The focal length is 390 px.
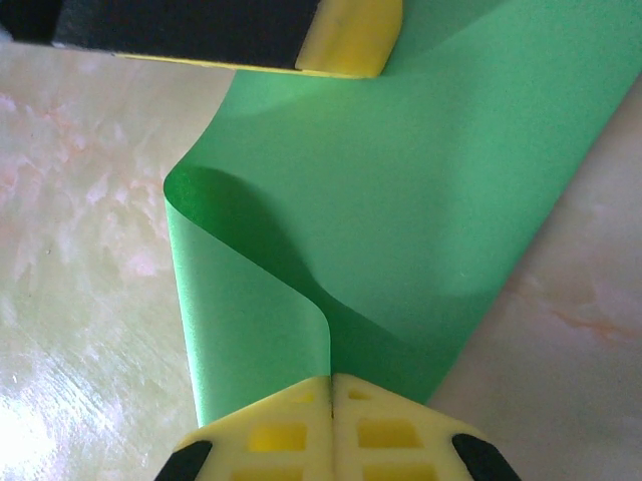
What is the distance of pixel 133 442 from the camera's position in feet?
0.448

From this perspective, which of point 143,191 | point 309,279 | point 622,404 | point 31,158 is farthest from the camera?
point 31,158

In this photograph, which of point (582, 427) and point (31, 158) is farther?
point (31, 158)

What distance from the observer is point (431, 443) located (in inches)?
2.43

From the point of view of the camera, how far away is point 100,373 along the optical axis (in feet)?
0.478

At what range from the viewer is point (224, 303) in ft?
0.381

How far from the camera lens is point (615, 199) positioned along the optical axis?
0.078 metres

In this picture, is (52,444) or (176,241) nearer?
(176,241)

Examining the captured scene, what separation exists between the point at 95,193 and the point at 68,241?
0.025 m

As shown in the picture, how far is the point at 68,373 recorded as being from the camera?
0.154m

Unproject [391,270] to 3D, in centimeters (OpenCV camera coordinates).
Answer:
(1.7, 0.7, 9.7)

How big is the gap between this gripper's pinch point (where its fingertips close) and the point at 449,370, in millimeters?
29

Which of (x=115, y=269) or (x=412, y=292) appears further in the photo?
(x=115, y=269)

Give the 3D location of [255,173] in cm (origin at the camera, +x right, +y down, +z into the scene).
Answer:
(-2.0, -2.0, 11.6)

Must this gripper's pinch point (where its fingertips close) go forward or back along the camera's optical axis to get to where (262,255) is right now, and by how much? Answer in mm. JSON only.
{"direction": "forward", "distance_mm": 21}

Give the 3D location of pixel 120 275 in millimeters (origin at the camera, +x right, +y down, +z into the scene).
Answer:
(-75, 12, 143)

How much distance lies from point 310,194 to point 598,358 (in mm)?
76

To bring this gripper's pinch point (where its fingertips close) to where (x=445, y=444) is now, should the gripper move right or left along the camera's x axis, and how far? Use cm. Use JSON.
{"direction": "right", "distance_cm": 1.7}

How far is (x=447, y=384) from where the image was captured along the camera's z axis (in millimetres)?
91

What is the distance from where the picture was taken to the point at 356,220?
10.2cm

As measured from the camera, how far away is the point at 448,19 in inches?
3.62

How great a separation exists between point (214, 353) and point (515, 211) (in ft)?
0.297

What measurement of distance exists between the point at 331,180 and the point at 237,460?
69mm

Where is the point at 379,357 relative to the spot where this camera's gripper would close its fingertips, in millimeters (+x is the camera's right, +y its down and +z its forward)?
(12, -7, 5)

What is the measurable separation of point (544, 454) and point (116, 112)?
17.1 cm

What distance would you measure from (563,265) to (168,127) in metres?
0.126

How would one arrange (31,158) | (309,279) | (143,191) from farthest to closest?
(31,158) > (143,191) > (309,279)
